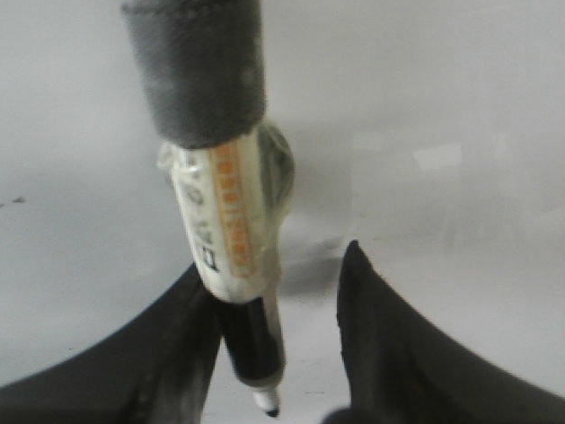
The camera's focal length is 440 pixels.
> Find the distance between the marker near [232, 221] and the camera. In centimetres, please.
8.5 centimetres
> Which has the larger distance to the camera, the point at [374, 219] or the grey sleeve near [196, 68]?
the point at [374, 219]
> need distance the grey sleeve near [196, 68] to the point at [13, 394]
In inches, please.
2.1 inches
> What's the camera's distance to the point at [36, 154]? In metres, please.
0.097 metres
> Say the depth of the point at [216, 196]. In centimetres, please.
8.1 centimetres
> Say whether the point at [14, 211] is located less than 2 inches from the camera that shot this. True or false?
false
